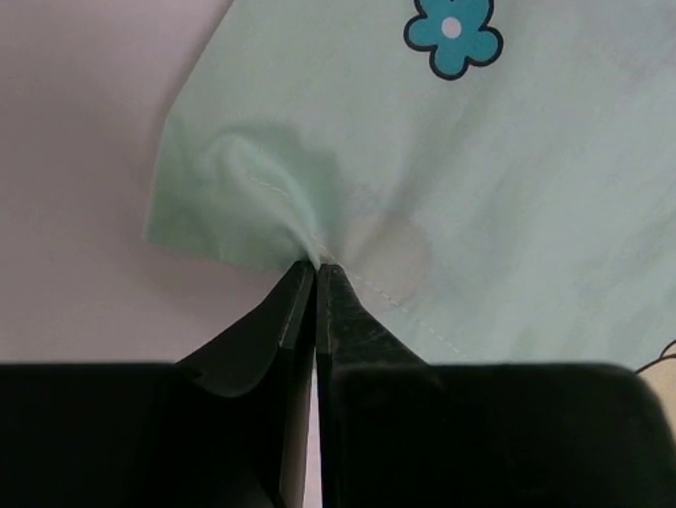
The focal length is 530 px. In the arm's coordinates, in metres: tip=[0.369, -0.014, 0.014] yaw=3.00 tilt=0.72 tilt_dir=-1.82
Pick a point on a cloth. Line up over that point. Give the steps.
Cloth: at (481, 96)
Spot straight below the gripper: (314, 270)
Gap right in the image ≈ 0.047 m
Gap up in the image ≈ 0.048 m
Image right, in the arm's axes = (cos(yaw), sin(yaw)) = (cos(3.00), sin(3.00)) = (-0.990, 0.141)
Image up, in the arm's axes = (-sin(yaw), cos(yaw)) = (-0.141, -0.990)
Move = gap right · image right + gap up · image up = 0.047 · (-0.990, 0.141) + 0.048 · (-0.141, -0.990) = (-0.053, -0.041) m
Target = tip + move = (0.369, -0.014) + (-0.053, -0.041) = (0.316, -0.055) m
Distance to move = √((-0.053)² + (-0.041)²) = 0.067 m
Lined up to begin with (within 0.02 m)? 0.067 ≥ 0.02, so no
